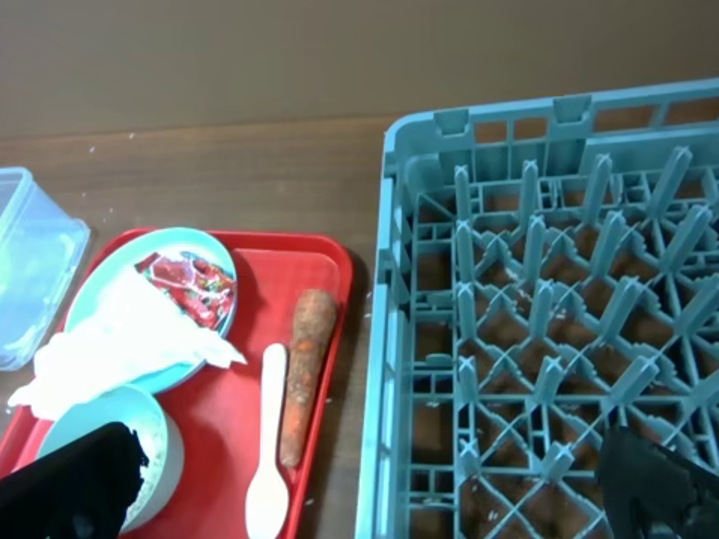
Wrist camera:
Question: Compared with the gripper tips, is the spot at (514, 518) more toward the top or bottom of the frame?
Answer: Bottom

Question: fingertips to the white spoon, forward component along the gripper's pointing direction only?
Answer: 18.9 centimeters

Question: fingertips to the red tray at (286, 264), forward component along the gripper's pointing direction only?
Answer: 37.1 centimeters

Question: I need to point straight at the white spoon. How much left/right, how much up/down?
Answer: Left: 7.7 centimeters and down: 24.2 centimeters

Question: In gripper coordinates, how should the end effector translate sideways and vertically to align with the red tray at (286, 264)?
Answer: Left: 8.2 centimeters and down: 12.5 centimeters

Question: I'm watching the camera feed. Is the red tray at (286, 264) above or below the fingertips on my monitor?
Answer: Above

